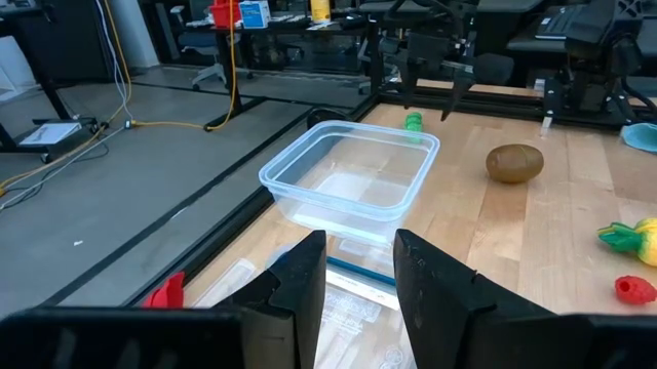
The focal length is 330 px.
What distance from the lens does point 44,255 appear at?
5.258ft

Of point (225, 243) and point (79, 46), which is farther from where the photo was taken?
point (79, 46)

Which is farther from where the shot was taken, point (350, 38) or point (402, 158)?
point (350, 38)

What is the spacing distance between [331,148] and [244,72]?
3843mm

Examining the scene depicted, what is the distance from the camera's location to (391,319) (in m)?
0.269

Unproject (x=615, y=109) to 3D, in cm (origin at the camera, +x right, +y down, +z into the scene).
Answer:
(45.6, -12.6, 52.8)

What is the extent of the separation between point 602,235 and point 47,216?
8.016 ft

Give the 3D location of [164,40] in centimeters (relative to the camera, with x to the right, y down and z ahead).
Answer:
(-220.1, -194.4, 434.2)

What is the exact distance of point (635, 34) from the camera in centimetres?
46.7

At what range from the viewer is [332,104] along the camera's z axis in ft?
9.775

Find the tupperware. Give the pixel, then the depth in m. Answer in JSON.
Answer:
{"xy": [349, 179], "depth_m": 0.458}

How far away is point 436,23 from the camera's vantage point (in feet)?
1.413

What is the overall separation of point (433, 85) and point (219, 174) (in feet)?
5.477

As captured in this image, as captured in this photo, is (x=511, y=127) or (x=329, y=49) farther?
(x=329, y=49)

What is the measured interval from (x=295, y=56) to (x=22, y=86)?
118.51 inches

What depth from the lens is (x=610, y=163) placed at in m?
0.449

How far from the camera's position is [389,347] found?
0.249 m

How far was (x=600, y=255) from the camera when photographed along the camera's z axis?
31.9cm
